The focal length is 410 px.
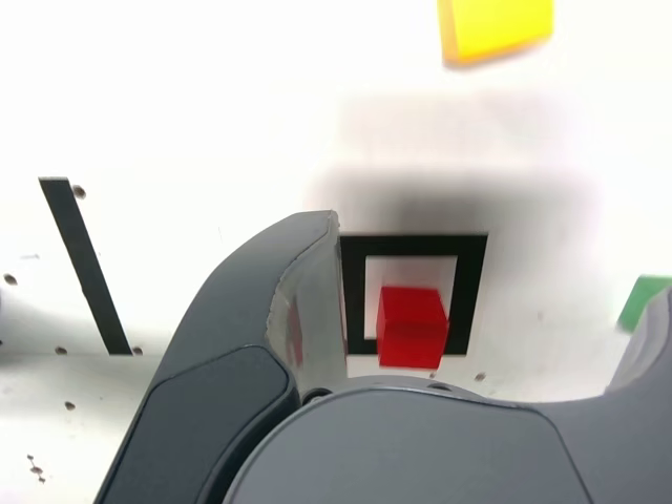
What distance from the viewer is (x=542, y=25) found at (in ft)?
0.572

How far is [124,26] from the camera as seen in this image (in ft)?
0.712

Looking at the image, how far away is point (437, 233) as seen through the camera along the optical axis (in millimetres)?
268

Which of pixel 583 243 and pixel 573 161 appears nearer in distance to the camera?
pixel 573 161

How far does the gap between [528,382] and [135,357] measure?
31.9 cm

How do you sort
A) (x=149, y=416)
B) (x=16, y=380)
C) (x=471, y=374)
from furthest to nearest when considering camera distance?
(x=16, y=380), (x=471, y=374), (x=149, y=416)

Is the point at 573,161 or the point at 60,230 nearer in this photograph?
the point at 573,161

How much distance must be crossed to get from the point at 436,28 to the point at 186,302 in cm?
24.2

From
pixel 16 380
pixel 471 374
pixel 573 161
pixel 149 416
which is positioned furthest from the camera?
pixel 16 380

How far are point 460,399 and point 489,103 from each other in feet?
0.691

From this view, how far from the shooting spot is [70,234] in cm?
27.9

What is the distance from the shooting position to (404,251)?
0.275 metres

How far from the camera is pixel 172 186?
25.9 cm

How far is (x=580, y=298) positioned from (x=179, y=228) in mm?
283

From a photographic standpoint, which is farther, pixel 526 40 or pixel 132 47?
pixel 132 47

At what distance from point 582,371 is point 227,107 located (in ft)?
1.063

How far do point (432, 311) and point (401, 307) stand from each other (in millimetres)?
20

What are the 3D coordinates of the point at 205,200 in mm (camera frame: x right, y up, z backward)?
(-82, 34, -263)

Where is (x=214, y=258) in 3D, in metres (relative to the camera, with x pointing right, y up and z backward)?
(-0.082, -0.004, -0.284)

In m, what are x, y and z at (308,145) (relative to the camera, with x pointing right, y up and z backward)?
(-0.015, 0.064, -0.244)

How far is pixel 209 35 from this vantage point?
0.713 feet

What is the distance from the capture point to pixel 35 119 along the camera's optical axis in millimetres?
242

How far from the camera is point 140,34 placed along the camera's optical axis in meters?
0.218
